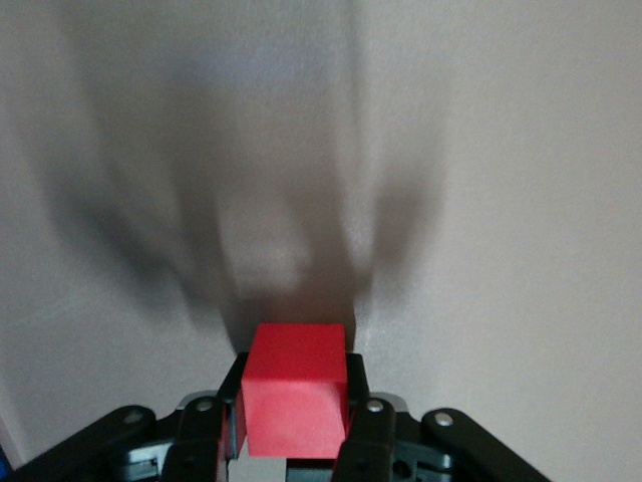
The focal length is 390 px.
[request] How far away from the viewer does the red cube located at (296, 390) sit, in inches? Digits only.
[reply] 4.9
[request] How much farther into the scene does the spot at (413, 364) lie than the spot at (91, 452), in inches? Digits only.
[reply] 2.9
[request] Give an estimate of the distance between the spot at (413, 364) and the red cube located at (296, 390). Use inches. Digits only.
[reply] 2.6
